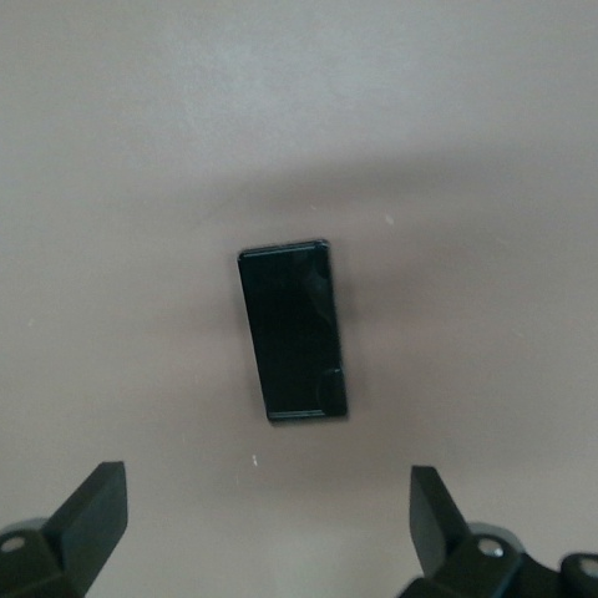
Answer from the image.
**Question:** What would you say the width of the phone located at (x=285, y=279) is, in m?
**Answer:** Approx. 0.070 m.

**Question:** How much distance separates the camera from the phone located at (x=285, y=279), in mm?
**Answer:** Approx. 380 mm.

